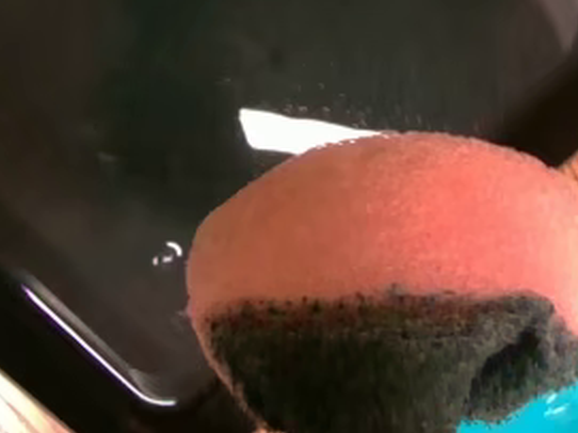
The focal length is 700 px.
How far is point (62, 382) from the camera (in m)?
0.248
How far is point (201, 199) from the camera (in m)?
0.265
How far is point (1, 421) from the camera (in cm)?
26.6
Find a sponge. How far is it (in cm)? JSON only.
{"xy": [397, 289], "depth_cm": 6.8}
